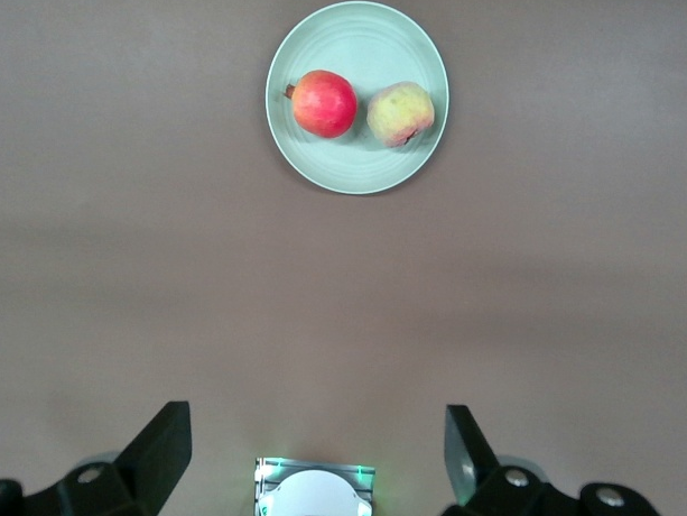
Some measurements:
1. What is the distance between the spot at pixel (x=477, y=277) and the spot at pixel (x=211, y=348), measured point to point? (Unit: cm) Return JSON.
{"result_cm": 40.3}
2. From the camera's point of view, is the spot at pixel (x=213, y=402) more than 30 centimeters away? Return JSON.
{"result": true}
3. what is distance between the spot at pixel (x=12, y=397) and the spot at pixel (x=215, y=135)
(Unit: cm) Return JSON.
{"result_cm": 53.3}
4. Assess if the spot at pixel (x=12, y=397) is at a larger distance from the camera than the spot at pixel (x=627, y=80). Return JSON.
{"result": true}
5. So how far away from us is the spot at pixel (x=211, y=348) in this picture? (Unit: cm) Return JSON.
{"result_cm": 65.0}
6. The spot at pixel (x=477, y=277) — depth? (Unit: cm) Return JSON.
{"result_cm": 60.5}
